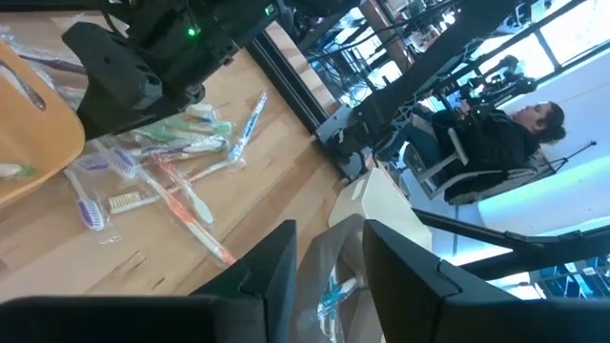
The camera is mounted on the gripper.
Query: Does reaching the orange tray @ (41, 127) mean moving the hand left or right?
Result: Left
Query: After a 9cm push forward along its pointing axis, is the end effector still shy of the toothbrush @ (90, 210)?
Result: Yep
Query: Which direction, left or right, aligns the end effector with the toothbrush @ (90, 210)?
Result: Left
